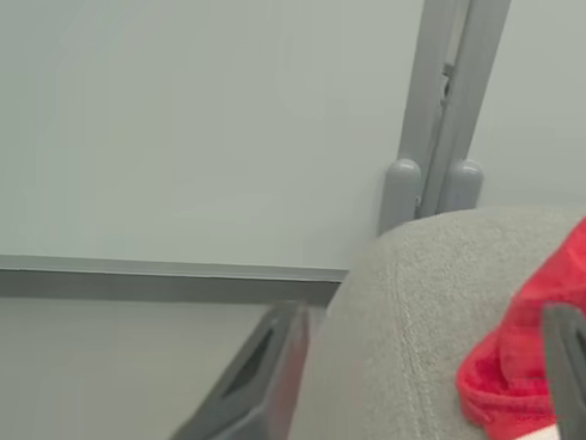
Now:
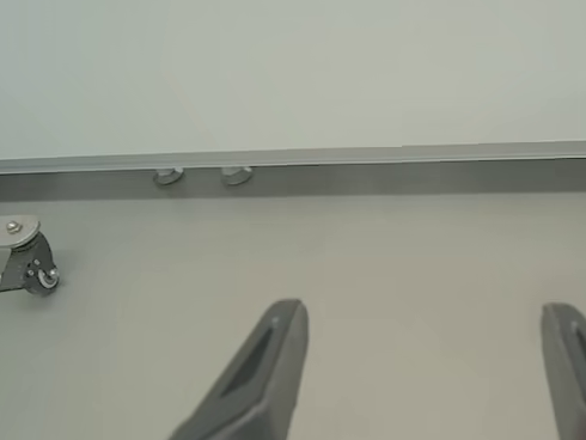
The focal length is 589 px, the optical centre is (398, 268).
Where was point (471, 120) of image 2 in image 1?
[150, 241]
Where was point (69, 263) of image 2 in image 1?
out of view
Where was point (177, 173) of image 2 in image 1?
out of view
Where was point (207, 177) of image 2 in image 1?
out of view
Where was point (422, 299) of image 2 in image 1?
[89, 403]
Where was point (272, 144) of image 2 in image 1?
out of view
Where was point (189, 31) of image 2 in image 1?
out of view
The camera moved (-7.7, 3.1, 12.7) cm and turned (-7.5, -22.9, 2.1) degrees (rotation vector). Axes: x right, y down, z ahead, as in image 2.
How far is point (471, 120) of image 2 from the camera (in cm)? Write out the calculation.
In image 1: (150, 241)
Lens distortion: small
Corrected for the turn = (150, 241) rotated by (7.5, 22.9, -2.1) degrees = (395, 172)
Disparity in x = 395 - 471 = -76 px
Pixels from centre = 395 - 398 = -3 px
Depth = (focal length * move right - pixels from centre * move ahead) / disparity = (589 * (-7.7) - (-3) * 12.7) / (-76) = (-4535.3 - (-38.1)) / (-76) = -4497.2 / (-76) = 59.2 cm
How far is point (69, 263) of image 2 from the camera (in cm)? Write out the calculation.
In image 1: out of view, so can't triangulate
Depth ~ 68.0 cm
